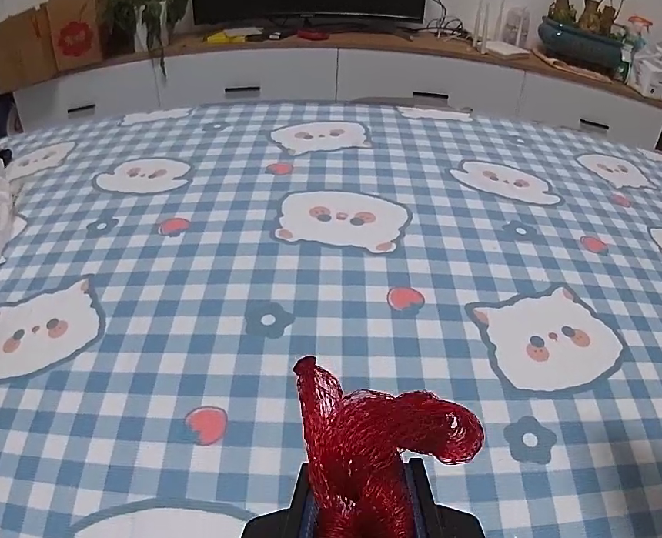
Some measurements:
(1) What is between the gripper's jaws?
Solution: A bunched-up red mesh item
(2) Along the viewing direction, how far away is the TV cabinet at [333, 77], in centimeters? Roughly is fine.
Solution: About 137 cm.
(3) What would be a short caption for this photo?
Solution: Gripper over a checked cloth with cartoon animals
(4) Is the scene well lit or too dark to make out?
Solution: Well lit
